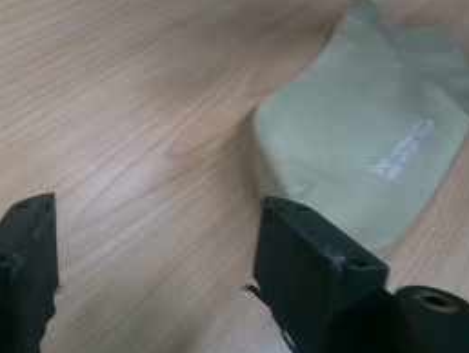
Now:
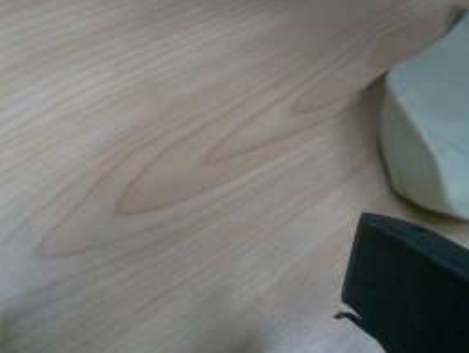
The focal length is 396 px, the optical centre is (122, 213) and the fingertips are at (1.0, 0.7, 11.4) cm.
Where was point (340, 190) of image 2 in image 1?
[219, 236]
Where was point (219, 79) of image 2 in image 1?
[91, 131]
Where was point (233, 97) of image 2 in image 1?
[106, 149]
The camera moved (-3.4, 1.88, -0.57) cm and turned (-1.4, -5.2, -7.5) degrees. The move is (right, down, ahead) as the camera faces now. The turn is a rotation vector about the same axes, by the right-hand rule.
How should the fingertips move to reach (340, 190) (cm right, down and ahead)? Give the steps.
Same point in image 1: (219, 236)
Lens distortion: small
With the camera's turn undone = (219, 236) rotated by (1.4, 5.2, 7.5) degrees = (254, 242)
Parallax in x = 254 - 340 = -86 px
Pixels from centre = 254 - 122 = 132 px
Depth = (focal length · move right - pixels from centre · move ahead) / parallax = (396 · (-3.4) - 132 · (-0.57)) / (-86) = (-1346.4 - (-75.24)) / (-86) = -1271.16 / (-86) = 14.8 cm
Right of the camera = (x - centre x) · depth / focal length = (340 - 122) · 14.8 / 396 = 8.1 cm
Down from the camera = (y - centre y) · depth / focal length = (190 - 213) · 14.8 / 396 = -0.9 cm
Offset = (right, down, depth) - fingertips = (8.1, -0.9, 14.8) - (1.0, 0.7, 11.4) = (7.1, -1.6, 3.4) cm
Between the fingers? no
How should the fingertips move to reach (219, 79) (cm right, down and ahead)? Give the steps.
Same point in image 1: (91, 131)
Lens distortion: small
With the camera's turn undone = (91, 131) rotated by (1.4, 5.2, 7.5) degrees = (138, 120)
Parallax in x = 138 - 219 = -81 px
Pixels from centre = 138 - 122 = 16 px
Depth = (focal length · move right - pixels from centre · move ahead) / parallax = (396 · (-3.4) - 16 · (-0.57)) / (-81) = (-1346.4 - (-9.12)) / (-81) = -1337.28 / (-81) = 16.5 cm
Right of the camera = (x - centre x) · depth / focal length = (219 - 122) · 16.5 / 396 = 4.0 cm
Down from the camera = (y - centre y) · depth / focal length = (79 - 213) · 16.5 / 396 = -5.6 cm
Offset = (right, down, depth) - fingertips = (4.0, -5.6, 16.5) - (1.0, 0.7, 11.4) = (3.0, -6.3, 5.1) cm
Between the fingers? no
